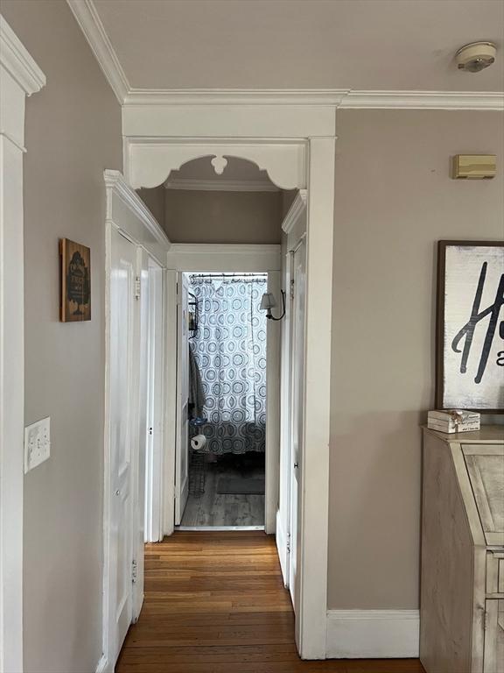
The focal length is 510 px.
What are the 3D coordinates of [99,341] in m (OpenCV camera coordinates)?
(-0.59, 0.02, 1.96)

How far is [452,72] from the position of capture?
211 centimetres

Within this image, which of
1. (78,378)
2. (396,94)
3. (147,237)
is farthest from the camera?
(147,237)

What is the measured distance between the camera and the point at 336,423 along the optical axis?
241 centimetres

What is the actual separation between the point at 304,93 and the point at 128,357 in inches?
57.2

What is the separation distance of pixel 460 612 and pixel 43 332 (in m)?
1.82

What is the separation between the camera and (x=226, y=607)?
2.85 metres

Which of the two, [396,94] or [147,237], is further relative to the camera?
[147,237]

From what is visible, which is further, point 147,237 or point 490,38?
point 147,237

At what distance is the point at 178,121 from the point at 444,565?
88.9 inches

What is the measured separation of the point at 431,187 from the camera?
2391 millimetres

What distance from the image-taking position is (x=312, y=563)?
2.39 meters

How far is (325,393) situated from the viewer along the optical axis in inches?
93.7

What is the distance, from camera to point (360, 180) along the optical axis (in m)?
2.38

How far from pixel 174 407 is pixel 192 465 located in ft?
6.39

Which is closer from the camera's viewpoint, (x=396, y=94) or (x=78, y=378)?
(x=78, y=378)

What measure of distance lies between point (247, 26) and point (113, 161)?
0.77m

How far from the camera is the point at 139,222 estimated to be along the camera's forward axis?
262 centimetres

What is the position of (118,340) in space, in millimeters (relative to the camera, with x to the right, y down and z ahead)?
(-586, 17, 2246)

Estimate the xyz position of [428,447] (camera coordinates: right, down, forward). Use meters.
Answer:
(0.80, 0.50, 2.33)

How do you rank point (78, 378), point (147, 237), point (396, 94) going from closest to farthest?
point (78, 378) < point (396, 94) < point (147, 237)

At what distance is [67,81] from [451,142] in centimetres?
171

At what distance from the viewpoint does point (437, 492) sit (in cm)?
222
